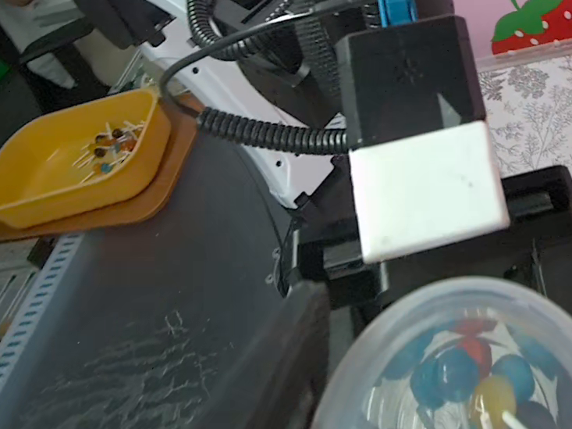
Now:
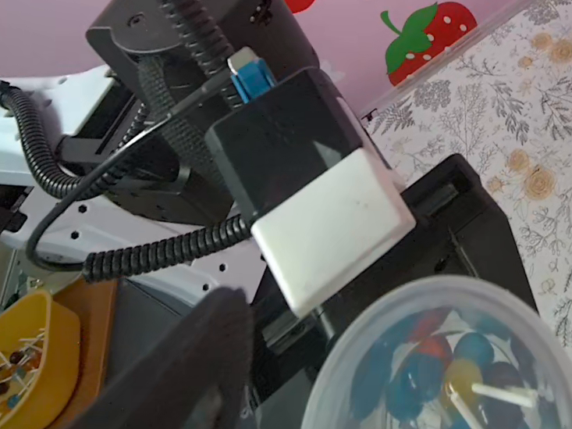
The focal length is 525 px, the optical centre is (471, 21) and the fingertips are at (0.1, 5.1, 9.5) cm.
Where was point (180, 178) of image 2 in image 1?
[299, 74]
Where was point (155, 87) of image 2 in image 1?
out of view
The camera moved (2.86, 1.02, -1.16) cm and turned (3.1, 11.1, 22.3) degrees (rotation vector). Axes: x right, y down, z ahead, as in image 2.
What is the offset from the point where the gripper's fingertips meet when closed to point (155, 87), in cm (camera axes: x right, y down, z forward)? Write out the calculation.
Match in image 1: out of view, so can't triangulate
Depth ≈ 19.4 cm
Right of the camera = (x - centre x) × depth / focal length = (155 - 471) × 19.4 / 525 = -11.7 cm
Down from the camera = (y - centre y) × depth / focal length = (87 - 21) × 19.4 / 525 = 2.4 cm
Offset = (right, down, depth) - fingertips = (-11.7, 2.4, 19.4) - (0.1, 5.1, 9.5) = (-11.8, -2.7, 9.9) cm
Would closing now pinch that exact spot? no
